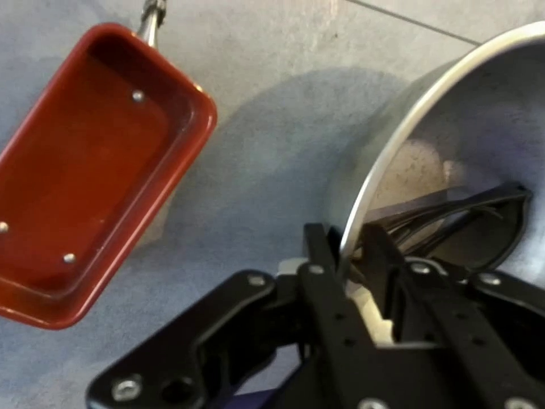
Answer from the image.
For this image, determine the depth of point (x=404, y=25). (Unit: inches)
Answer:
8.8 inches
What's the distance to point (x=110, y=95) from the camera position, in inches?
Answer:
5.8 inches
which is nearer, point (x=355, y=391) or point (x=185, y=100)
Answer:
point (x=355, y=391)
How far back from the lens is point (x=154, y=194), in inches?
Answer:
6.0 inches
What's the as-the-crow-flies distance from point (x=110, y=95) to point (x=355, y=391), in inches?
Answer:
4.9 inches
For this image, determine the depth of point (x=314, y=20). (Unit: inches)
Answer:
7.9 inches
